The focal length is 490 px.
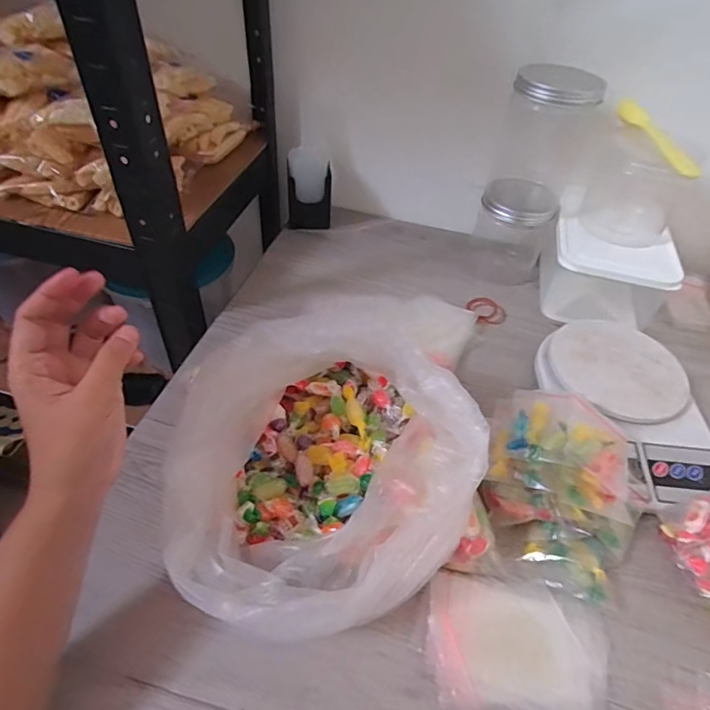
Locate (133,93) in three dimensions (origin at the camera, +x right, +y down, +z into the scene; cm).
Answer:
(-17.6, -20.7, 38.5)

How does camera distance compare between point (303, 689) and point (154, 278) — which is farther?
point (154, 278)

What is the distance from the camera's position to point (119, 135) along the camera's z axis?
40.0cm

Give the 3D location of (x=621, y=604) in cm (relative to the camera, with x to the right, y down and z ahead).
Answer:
(19.8, 18.6, 36.2)

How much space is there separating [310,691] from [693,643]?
0.272 metres

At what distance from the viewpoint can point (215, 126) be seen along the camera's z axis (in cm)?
61.1

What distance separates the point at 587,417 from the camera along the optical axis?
1.314 ft

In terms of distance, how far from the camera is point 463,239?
66.8 cm

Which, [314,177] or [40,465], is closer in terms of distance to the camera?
[40,465]

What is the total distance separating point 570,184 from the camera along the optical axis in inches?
22.71

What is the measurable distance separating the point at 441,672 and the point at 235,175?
556mm

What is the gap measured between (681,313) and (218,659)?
615 mm

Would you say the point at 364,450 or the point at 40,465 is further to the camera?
the point at 364,450

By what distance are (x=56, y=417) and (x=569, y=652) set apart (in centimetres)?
36.0

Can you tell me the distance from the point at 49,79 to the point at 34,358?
364 millimetres

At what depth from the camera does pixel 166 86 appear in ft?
1.724

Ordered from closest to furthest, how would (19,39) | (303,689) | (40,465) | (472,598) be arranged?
(40,465) < (303,689) < (472,598) < (19,39)

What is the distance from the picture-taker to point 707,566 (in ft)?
1.199

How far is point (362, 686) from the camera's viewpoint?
31.7 centimetres

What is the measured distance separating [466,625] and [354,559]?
0.097 m

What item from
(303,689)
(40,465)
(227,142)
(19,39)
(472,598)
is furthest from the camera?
(227,142)

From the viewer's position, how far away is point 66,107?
1.451 feet

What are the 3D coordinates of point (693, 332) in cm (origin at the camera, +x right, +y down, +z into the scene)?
(40.5, -2.7, 58.0)
